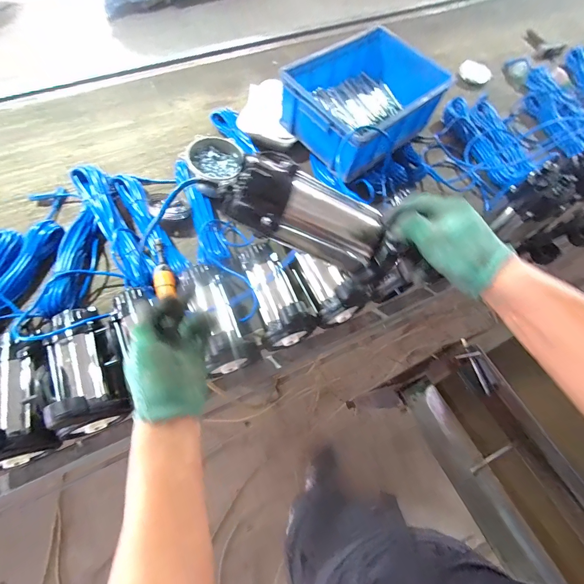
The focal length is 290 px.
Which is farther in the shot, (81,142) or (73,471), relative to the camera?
(73,471)

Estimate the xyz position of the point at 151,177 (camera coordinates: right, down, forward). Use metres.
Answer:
(-0.413, -0.337, 0.863)

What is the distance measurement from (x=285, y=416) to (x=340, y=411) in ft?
0.82

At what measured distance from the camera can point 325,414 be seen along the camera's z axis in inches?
52.27

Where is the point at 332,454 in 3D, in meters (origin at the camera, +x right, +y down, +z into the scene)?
(0.174, 0.701, 1.272)

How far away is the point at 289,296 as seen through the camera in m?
0.65

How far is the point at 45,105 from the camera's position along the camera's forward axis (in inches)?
38.32

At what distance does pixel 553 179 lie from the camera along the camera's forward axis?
1.935 ft

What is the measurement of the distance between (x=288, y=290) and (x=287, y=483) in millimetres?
1047

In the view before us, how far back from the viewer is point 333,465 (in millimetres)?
1250

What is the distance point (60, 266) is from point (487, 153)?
3.950 ft

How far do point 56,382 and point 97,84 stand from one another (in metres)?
1.11

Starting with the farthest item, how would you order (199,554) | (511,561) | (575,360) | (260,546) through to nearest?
(260,546), (511,561), (199,554), (575,360)

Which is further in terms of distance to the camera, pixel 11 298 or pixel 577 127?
pixel 577 127

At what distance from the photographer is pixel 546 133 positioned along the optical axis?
0.97 m

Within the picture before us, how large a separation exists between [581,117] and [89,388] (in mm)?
1620

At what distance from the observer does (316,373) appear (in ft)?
4.40

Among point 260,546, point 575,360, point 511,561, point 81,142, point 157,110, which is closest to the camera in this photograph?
point 575,360

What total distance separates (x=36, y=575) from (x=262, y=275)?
5.656 ft

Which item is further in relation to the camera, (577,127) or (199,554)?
(577,127)

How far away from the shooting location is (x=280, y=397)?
1342mm

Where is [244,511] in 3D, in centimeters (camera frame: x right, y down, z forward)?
(-19.6, 91.2, 122.4)

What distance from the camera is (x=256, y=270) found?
0.66m
